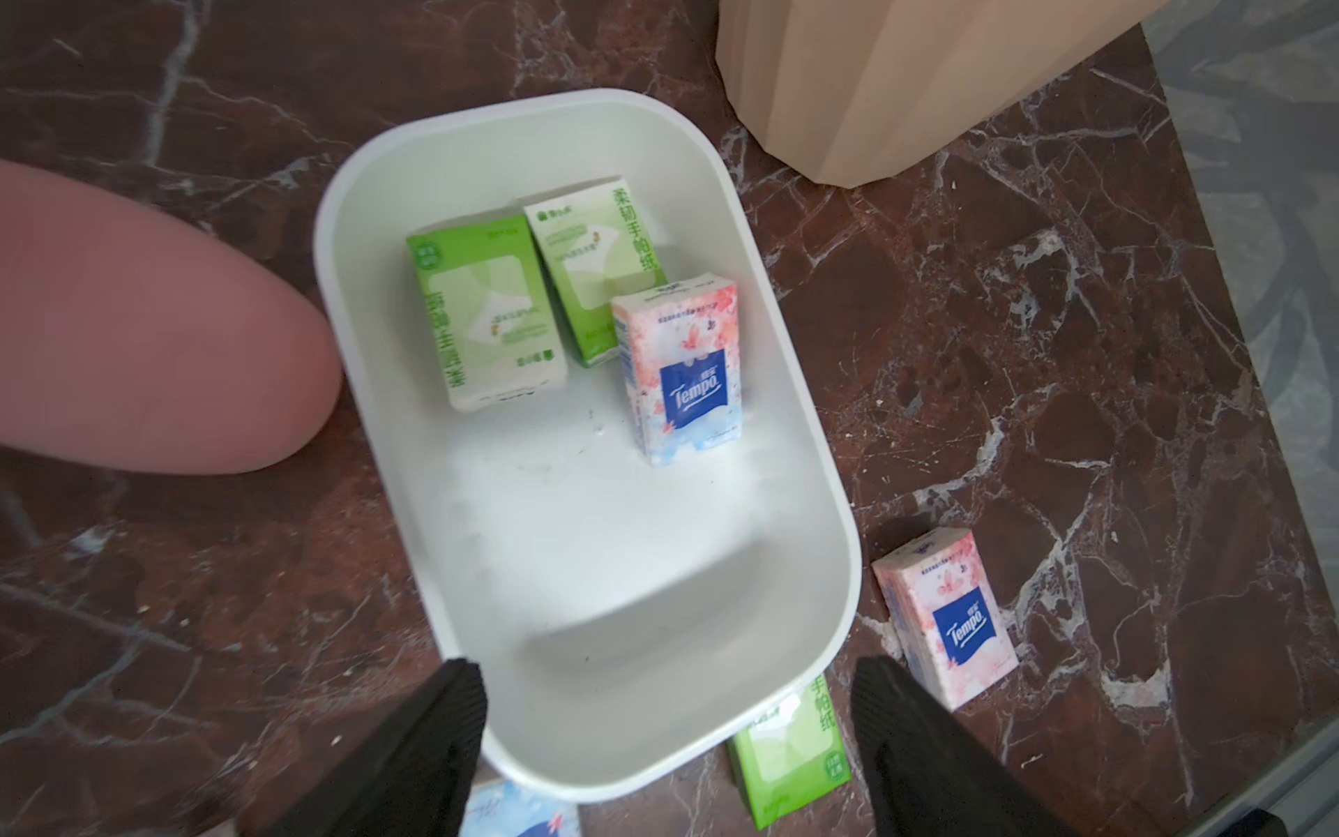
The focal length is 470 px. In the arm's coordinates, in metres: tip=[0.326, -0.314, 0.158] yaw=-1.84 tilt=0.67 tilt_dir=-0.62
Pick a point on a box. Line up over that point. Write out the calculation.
Box: at (581, 552)
Going straight down, the gripper lands at: (591, 570)
Error right in the image ≈ -0.005 m
Error up in the image ≈ 0.008 m
Image right, in the arm's axes = (cos(yaw), sin(yaw)) = (cos(-1.84), sin(-1.84)) = (-0.266, -0.964)
Image up, in the arm's axes = (-sin(yaw), cos(yaw)) = (0.964, -0.266)
Move = error right · image right + error up · image up = -0.005 · (-0.266, -0.964) + 0.008 · (0.964, -0.266) = (0.009, 0.003) m
New position = tip + move = (0.326, -0.314) + (0.009, 0.003) = (0.335, -0.311) m
Distance to move = √(0.009² + 0.003²) = 0.009 m
Lined up to begin with (within 0.02 m)? 0.009 < 0.02, so yes
